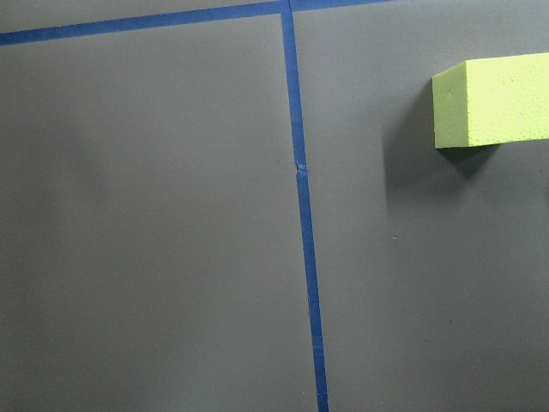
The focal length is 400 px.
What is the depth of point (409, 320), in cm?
36.2
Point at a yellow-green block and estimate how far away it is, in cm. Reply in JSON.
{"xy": [489, 100], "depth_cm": 27.6}
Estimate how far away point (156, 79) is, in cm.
33.4
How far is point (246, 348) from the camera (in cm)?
36.6
